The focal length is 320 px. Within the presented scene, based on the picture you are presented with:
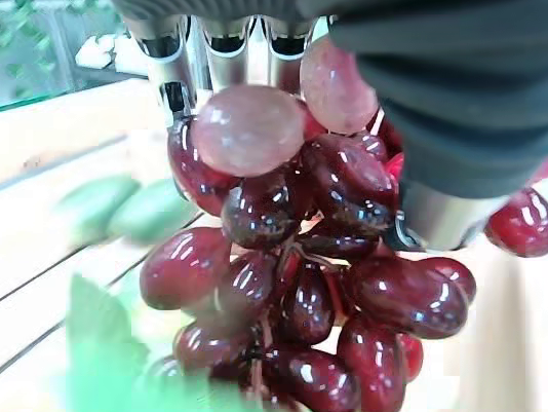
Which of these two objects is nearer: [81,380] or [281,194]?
[281,194]

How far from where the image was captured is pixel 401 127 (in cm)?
6.5

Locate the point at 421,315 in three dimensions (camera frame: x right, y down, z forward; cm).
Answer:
(4.0, 3.0, 8.9)

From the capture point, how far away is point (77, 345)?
0.678 ft

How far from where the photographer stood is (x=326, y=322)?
103 mm

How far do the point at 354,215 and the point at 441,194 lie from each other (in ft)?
0.091

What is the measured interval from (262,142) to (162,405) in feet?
0.328

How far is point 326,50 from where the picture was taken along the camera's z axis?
99 millimetres

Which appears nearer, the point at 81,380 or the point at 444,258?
the point at 444,258

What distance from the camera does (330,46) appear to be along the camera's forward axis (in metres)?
0.098

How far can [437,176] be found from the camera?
0.217 feet

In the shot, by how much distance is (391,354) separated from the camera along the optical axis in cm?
9.7

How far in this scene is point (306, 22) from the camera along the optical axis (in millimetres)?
99

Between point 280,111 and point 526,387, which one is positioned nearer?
point 280,111

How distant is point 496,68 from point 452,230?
0.041 m

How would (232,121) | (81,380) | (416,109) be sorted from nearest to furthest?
(416,109) → (232,121) → (81,380)

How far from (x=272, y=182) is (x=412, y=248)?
4.4cm

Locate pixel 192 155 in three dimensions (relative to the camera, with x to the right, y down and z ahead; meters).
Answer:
(-0.026, -0.016, 0.104)

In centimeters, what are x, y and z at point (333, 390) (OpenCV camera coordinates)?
(1.7, 5.3, 9.1)

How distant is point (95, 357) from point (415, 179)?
200 mm

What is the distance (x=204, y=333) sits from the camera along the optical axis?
0.104m

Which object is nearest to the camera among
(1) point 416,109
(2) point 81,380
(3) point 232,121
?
(1) point 416,109

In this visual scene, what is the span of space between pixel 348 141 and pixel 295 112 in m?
0.023
